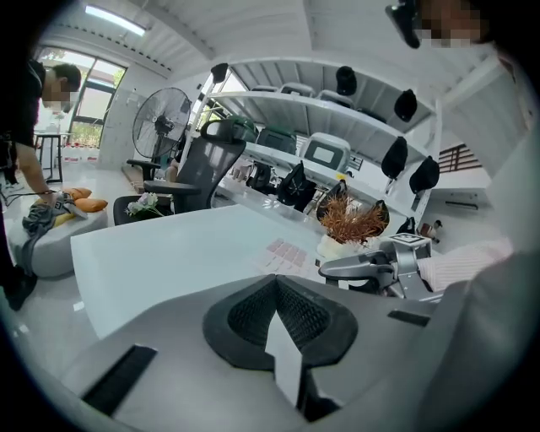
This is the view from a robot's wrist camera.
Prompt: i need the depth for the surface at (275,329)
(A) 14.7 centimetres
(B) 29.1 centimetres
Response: (A)

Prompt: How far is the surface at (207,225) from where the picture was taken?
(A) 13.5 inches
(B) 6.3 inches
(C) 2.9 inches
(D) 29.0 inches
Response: (A)

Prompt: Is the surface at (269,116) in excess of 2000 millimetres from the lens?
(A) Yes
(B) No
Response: (B)

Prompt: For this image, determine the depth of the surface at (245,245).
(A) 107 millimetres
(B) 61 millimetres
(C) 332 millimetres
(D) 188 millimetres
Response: (C)

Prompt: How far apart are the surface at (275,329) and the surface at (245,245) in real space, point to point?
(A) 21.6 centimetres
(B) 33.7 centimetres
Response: (A)

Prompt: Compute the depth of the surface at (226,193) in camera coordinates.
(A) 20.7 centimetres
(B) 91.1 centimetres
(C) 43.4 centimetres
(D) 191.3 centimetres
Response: (B)

